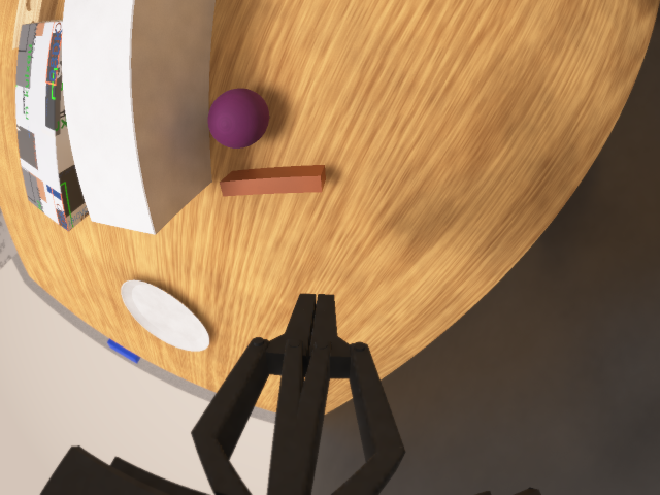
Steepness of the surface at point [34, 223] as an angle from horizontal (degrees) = 0
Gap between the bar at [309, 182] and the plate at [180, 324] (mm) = 195
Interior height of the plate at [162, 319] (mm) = 10
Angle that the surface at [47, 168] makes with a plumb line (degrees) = 90
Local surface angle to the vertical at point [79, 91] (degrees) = 90
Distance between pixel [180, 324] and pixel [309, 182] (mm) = 330
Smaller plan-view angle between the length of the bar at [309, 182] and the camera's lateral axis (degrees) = 4
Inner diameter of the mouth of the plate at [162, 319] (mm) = 166
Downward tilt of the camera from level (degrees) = 53
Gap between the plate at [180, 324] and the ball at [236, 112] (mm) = 234
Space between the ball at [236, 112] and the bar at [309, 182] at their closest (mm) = 24
